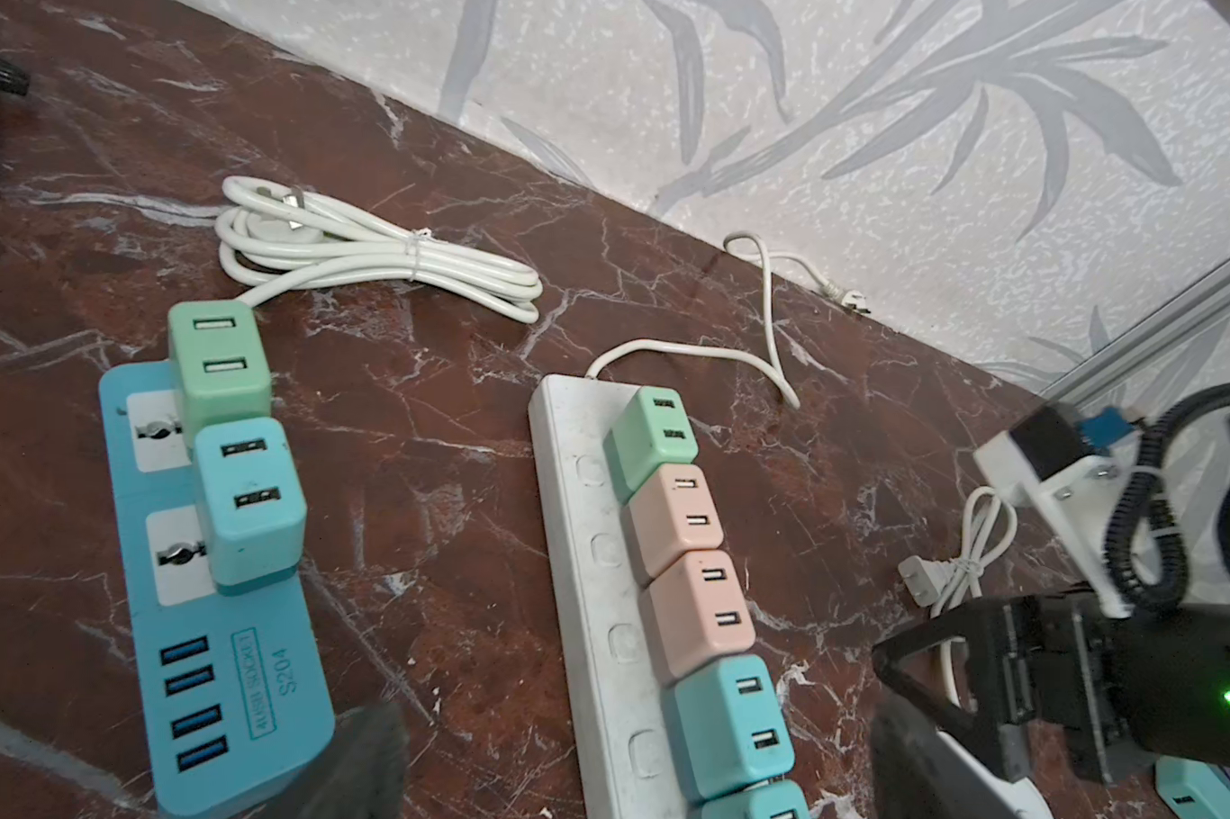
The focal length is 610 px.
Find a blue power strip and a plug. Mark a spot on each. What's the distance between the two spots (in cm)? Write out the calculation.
Blue power strip: pixel (230, 669), depth ≈ 20.2 cm
Plug: pixel (248, 477), depth ≈ 19.6 cm
Difference across the image ≈ 6.1 cm
Depth difference = 20.2 - 19.6 = 0.6 cm
Total distance = √(difference across the image² + depth difference²) = √(6.1² + 0.6²) = 6.1 cm
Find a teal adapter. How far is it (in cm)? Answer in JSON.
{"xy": [728, 733], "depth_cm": 23.0}
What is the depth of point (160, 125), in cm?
35.6
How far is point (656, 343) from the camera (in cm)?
45.1
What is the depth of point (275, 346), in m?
0.312
